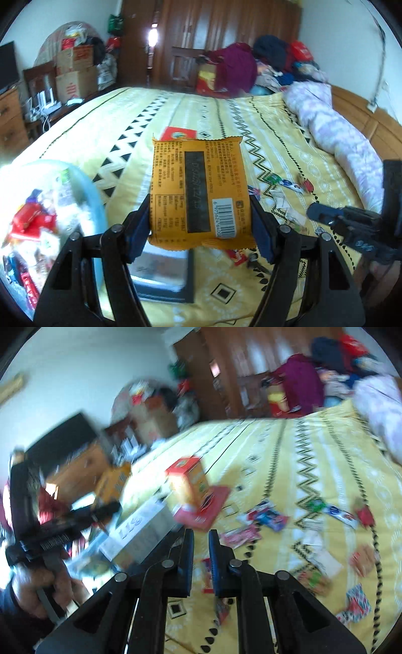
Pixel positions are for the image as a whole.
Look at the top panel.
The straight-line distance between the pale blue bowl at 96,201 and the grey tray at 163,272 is 13.9 centimeters.
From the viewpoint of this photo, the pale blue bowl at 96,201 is 18.6 centimeters away.
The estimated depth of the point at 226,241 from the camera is 8.6 centimeters.
